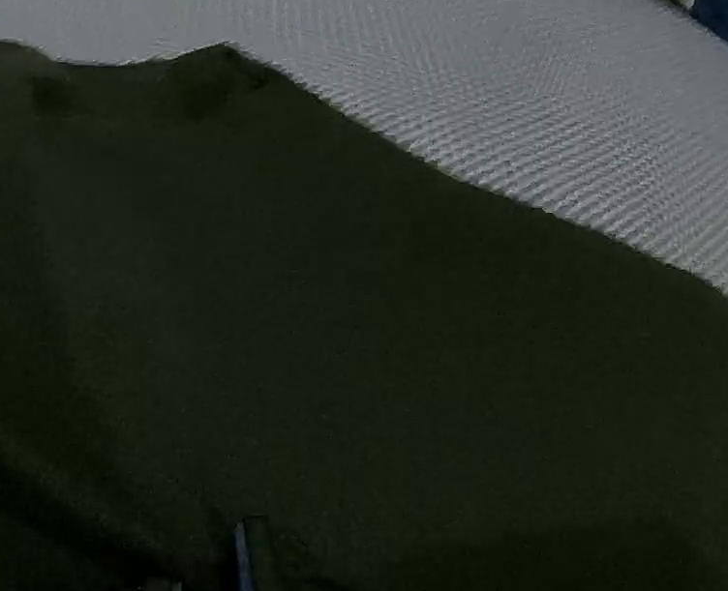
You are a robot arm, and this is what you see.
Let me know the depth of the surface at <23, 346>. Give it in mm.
approx. 129 millimetres

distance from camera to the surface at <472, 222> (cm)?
approx. 18.5 centimetres

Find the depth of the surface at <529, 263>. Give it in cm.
approx. 17.5 centimetres

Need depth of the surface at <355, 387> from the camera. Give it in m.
approx. 0.141 metres

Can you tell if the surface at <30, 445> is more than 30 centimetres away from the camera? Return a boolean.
false

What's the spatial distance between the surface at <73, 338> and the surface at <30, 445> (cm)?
approx. 2.9 centimetres

